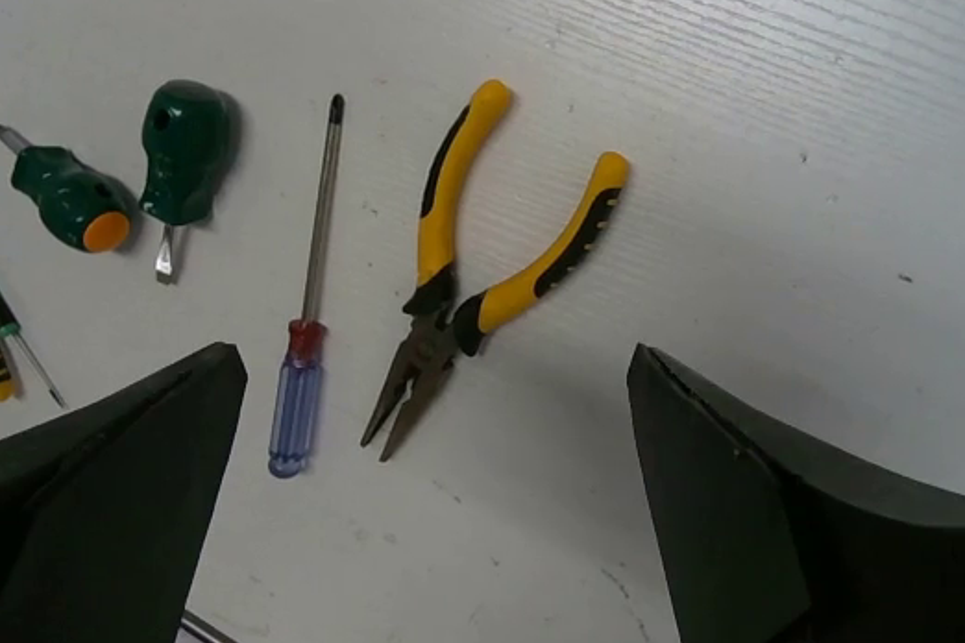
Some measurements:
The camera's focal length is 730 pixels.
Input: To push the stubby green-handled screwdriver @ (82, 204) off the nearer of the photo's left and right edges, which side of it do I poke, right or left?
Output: Right
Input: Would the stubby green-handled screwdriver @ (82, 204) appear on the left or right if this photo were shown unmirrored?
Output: Left
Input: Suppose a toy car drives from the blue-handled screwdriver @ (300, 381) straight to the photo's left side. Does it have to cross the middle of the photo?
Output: No
